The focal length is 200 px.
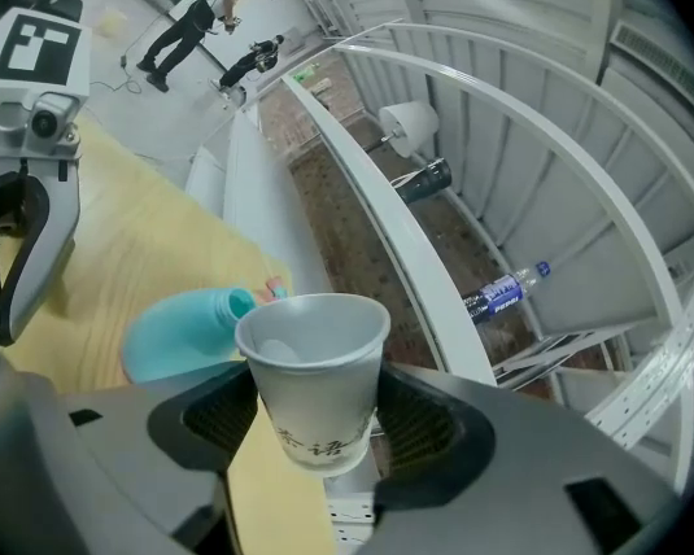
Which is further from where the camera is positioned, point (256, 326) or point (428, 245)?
point (428, 245)

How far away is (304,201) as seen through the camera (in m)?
1.301

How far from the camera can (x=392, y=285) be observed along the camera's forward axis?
91.5 centimetres

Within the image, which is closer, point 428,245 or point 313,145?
point 428,245

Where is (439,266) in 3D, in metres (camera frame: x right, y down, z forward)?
(0.129, -0.014, 0.267)

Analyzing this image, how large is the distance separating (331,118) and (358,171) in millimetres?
275

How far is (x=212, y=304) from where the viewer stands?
9.4cm

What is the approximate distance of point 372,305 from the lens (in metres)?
0.094

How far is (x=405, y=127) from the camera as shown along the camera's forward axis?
554 mm

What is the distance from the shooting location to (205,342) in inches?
3.75

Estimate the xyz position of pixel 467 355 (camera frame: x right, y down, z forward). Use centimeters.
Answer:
(15.0, 9.7, 22.1)

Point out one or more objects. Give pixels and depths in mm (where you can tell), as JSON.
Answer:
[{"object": "water bottle", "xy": [506, 292]}, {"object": "container", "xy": [178, 331], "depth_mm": 91}, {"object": "cup", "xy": [311, 372]}]

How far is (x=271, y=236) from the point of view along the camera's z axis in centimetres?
67.7

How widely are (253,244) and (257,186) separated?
1.787ft

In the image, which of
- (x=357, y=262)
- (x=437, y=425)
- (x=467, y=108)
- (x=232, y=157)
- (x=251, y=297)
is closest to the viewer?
(x=437, y=425)

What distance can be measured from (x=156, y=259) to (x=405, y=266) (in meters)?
0.333

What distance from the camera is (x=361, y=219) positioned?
1087 millimetres

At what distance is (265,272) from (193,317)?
0.934 feet
